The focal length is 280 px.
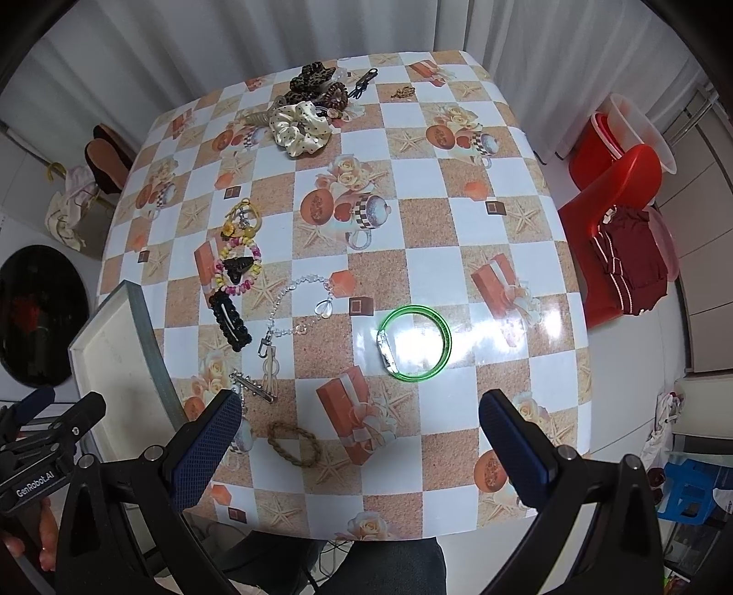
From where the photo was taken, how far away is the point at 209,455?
78mm

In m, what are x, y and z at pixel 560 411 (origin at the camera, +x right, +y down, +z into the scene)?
(0.228, 0.113, 0.244)

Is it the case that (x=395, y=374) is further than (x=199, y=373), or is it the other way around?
(x=199, y=373)

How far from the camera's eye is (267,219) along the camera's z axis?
33.0cm

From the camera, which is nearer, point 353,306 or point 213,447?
point 213,447

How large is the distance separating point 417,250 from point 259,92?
17.69 inches

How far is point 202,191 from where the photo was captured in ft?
1.163

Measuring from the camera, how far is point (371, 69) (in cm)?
37.2

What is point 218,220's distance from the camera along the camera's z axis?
13.34 inches

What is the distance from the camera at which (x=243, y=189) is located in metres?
0.345

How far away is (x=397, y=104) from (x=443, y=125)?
0.084m

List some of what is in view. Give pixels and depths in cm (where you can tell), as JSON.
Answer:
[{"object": "brown braided band", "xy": [293, 443]}, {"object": "clear bead chain", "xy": [298, 311]}, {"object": "cream scrunchie", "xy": [300, 126], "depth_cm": 32.1}, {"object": "pastel bead bracelet", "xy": [238, 270]}, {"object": "green bangle", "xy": [415, 342]}]

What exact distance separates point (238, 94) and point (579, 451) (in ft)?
2.661

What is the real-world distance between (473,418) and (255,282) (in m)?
0.288

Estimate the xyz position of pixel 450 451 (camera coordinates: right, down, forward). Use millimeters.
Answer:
(95, 147, 258)

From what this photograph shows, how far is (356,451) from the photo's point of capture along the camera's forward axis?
268mm

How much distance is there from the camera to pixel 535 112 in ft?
2.177

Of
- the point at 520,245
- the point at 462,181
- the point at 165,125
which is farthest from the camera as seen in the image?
the point at 165,125
